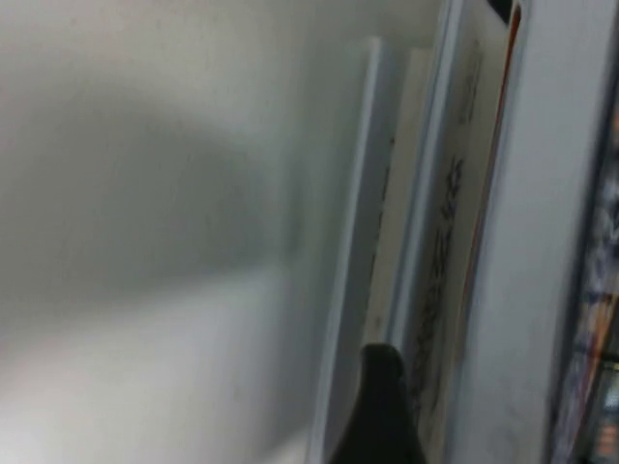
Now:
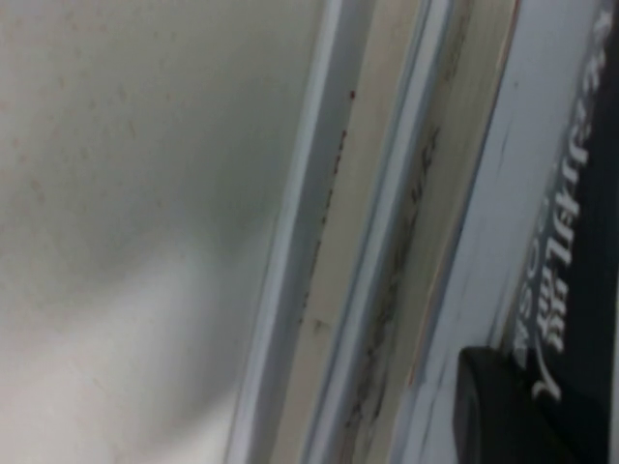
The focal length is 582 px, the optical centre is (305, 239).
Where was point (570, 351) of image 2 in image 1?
moved
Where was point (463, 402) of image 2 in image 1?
on the gripper
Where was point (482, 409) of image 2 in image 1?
on the gripper
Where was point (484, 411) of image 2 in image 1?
on the gripper
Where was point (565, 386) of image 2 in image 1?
on the gripper
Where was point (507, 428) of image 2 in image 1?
on the gripper
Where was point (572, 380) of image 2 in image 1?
on the gripper
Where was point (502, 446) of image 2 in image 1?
on the gripper
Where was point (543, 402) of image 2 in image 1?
on the gripper
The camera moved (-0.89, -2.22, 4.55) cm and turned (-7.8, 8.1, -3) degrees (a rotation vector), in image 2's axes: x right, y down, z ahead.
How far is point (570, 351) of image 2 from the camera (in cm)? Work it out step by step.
Match in image 1: it moved, so can't triangulate
Estimated depth ≈ 9.4 cm
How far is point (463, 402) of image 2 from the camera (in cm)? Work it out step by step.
Match in image 1: it moves with the camera, so can't triangulate
Estimated depth ≈ 10.5 cm
